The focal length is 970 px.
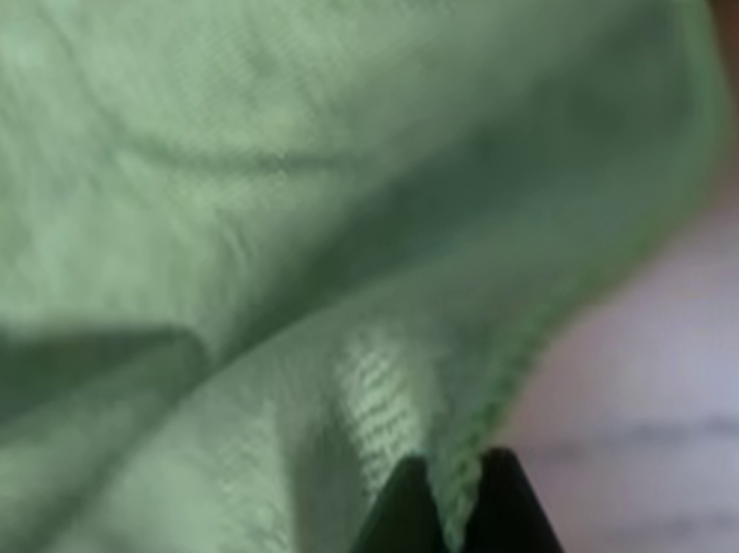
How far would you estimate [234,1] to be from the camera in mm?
201

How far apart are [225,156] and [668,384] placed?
0.106 meters

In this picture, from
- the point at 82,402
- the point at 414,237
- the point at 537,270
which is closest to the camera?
the point at 537,270

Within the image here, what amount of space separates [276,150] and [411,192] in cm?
3.5

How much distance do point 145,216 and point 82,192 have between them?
21 millimetres

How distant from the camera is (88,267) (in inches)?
10.07

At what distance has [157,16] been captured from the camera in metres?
0.214

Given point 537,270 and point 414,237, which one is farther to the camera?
point 414,237

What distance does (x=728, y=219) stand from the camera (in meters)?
0.167

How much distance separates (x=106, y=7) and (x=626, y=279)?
0.432 ft

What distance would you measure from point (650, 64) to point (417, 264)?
0.057 m

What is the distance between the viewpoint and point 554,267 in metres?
0.166

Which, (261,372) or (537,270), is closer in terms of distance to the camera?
(537,270)

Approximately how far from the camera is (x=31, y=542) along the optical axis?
0.842 feet

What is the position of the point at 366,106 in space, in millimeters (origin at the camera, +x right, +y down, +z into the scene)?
(0, -34, 192)

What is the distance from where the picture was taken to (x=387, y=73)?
0.188m

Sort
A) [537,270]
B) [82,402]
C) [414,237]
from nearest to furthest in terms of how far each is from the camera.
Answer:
1. [537,270]
2. [414,237]
3. [82,402]

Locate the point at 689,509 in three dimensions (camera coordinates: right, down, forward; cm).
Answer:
(6.3, 4.6, 19.2)

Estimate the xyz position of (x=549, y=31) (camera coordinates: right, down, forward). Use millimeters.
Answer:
(32, -44, 168)

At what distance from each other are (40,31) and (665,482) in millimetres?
176

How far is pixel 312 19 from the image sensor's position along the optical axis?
0.193m

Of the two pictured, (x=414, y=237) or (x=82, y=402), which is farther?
(x=82, y=402)

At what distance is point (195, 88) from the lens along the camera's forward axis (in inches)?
8.46
